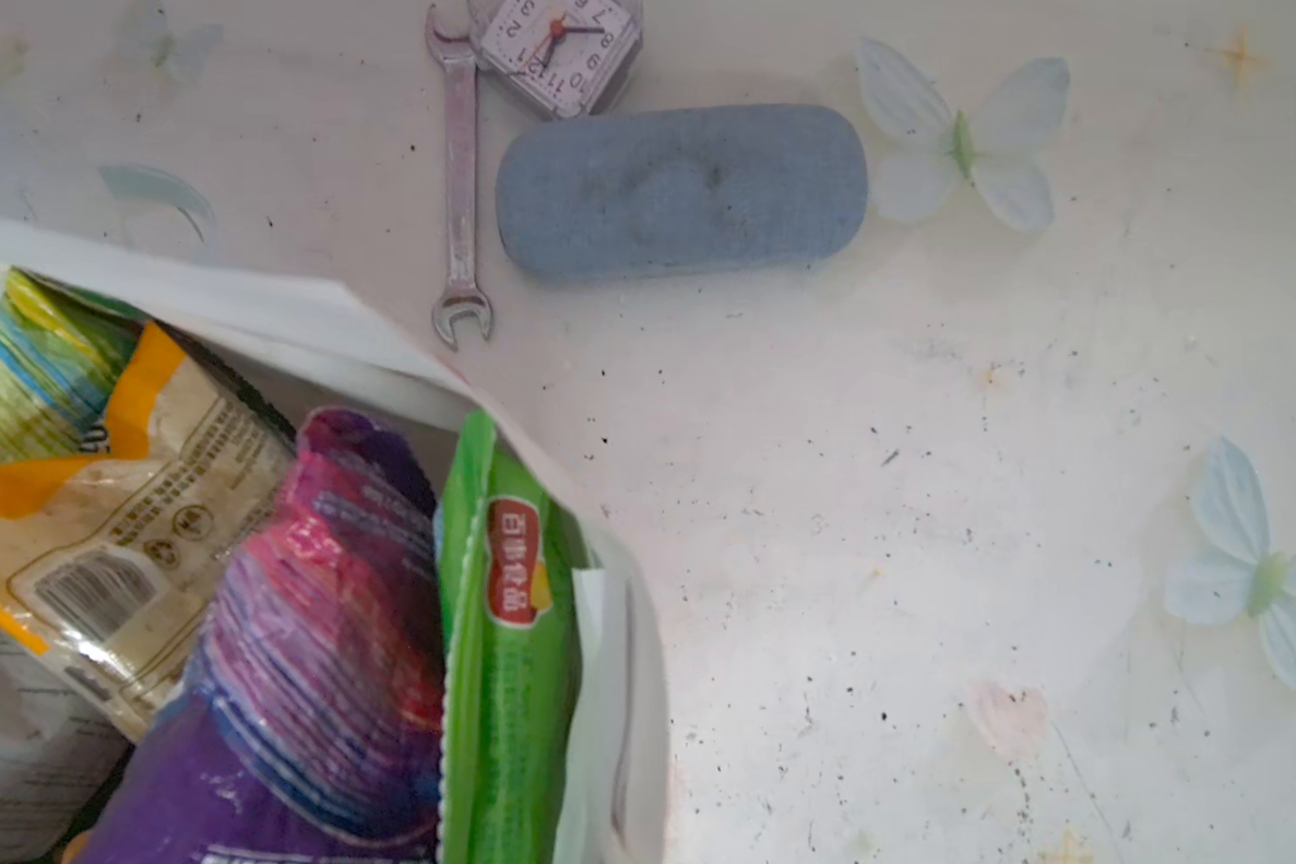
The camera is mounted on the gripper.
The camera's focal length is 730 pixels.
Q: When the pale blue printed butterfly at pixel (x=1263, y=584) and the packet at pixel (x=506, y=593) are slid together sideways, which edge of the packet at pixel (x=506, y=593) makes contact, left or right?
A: right
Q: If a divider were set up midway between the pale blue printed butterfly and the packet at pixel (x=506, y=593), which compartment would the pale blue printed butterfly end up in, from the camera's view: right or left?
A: right
